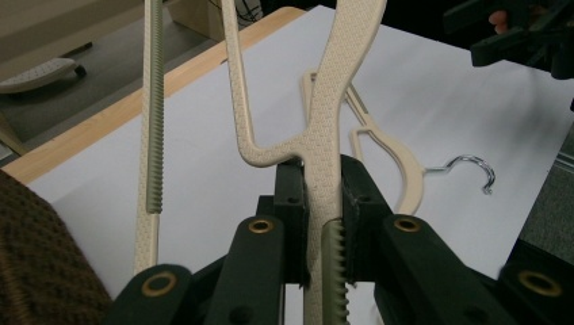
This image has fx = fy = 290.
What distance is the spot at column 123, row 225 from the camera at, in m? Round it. Roughly 0.34 m.
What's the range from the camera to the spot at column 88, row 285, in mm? Depth: 262 mm.
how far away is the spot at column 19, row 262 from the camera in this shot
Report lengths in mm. The depth is 195 mm.
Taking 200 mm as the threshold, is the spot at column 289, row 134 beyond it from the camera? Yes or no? Yes.
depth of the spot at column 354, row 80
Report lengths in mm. Around 466 mm.
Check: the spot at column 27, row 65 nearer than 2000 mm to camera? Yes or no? Yes.
